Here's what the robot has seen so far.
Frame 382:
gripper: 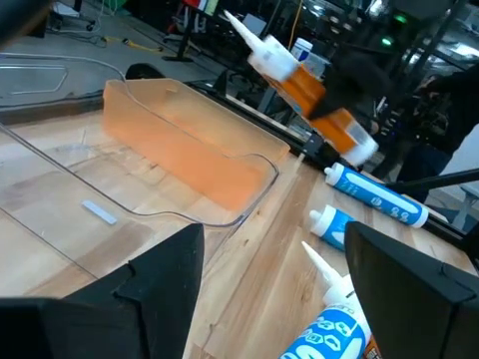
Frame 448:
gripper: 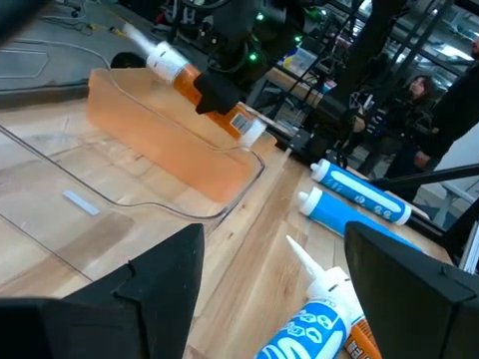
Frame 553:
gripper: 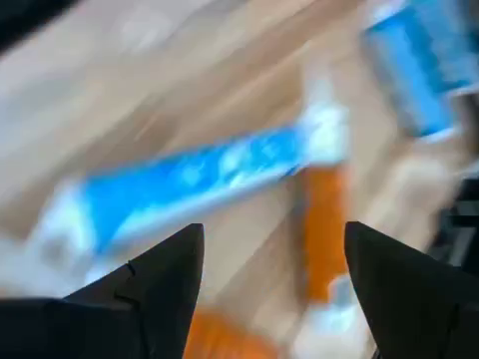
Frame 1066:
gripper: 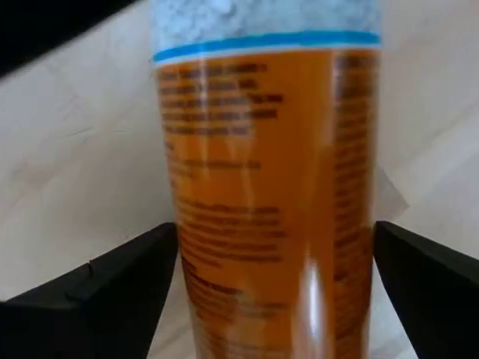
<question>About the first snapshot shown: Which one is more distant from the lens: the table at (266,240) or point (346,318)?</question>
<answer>The table at (266,240), by depth.</answer>
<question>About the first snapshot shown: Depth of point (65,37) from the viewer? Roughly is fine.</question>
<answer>Its depth is about 3.13 meters.</answer>
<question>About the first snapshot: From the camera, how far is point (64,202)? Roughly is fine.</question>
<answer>Depth: 0.32 meters.</answer>
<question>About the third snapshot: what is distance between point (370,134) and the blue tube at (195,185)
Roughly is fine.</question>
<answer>~0.30 meters</answer>
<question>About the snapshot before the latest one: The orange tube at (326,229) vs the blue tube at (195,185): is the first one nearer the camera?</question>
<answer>no</answer>
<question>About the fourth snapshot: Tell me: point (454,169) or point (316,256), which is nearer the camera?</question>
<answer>Point (316,256) is in front.</answer>
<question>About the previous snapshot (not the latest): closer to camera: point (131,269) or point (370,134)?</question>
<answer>It looks like point (131,269) is nearer.</answer>
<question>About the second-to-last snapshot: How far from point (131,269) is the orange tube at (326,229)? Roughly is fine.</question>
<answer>Looks like 0.27 meters.</answer>
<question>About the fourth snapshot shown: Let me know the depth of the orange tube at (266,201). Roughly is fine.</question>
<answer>I'd say 0.07 meters.</answer>
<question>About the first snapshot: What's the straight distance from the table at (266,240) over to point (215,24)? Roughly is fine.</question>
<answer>About 3.48 meters.</answer>
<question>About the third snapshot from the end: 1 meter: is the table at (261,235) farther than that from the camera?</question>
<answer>no</answer>
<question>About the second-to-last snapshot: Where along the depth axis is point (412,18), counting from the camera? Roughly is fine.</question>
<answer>Roughly 0.44 meters.</answer>
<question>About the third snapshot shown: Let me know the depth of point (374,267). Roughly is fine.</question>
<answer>I'd estimate 0.08 meters.</answer>
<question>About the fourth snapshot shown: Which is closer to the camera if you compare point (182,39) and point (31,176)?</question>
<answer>Looks like point (182,39).</answer>
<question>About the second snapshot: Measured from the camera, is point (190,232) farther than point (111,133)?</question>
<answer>no</answer>
